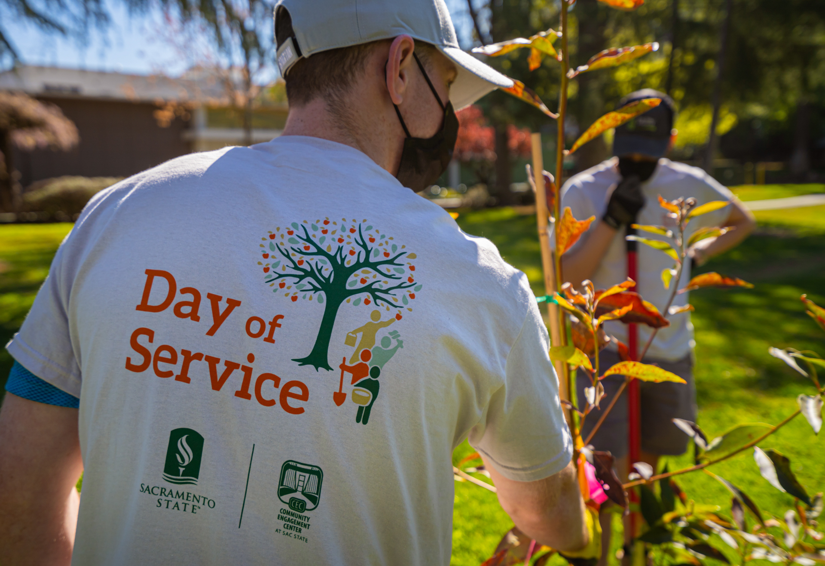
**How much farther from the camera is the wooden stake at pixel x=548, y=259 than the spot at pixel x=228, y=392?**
Roughly 279 millimeters.

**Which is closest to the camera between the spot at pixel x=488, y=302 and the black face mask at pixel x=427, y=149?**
The spot at pixel x=488, y=302.

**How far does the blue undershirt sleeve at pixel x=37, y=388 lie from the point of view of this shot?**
Roughly 834 millimeters.

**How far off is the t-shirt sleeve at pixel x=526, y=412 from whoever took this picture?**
Roughly 809 millimeters.

